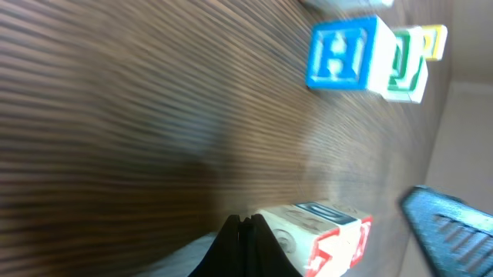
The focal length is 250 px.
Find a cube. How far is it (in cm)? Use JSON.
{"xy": [353, 42], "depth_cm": 10.8}
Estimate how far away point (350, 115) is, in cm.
18.0
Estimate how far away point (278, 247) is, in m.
0.067
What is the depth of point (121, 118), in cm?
6.3
